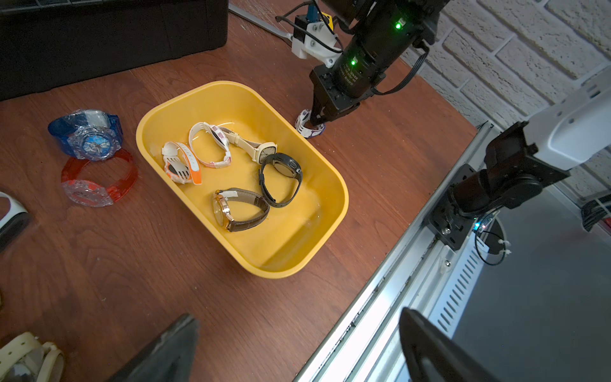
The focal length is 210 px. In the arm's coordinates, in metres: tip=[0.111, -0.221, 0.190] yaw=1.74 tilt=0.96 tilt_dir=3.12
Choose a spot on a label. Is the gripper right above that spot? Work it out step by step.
Label: pixel (350, 74)
Where the gripper would land: (261, 311)
Gap right in the image ≈ 0.083 m
Gap up in the image ≈ 0.264 m
Image right, in the arm's axes = (cos(yaw), sin(yaw)) = (cos(1.74), sin(1.74)) = (-0.168, 0.986)
Image up, in the arm's axes = (-sin(yaw), cos(yaw)) = (-0.986, -0.168)
Move = gap right × image right + gap up × image up = 0.083 × (-0.168, 0.986) + 0.264 × (-0.986, -0.168) = (-0.274, 0.037) m
Target = tip + move = (0.111, -0.221) + (-0.274, 0.037) = (-0.163, -0.184) m
Length of the move = √((-0.274)² + 0.037²) = 0.276 m
Lined up (within 0.02 m)? 0.276 ≥ 0.02, so no
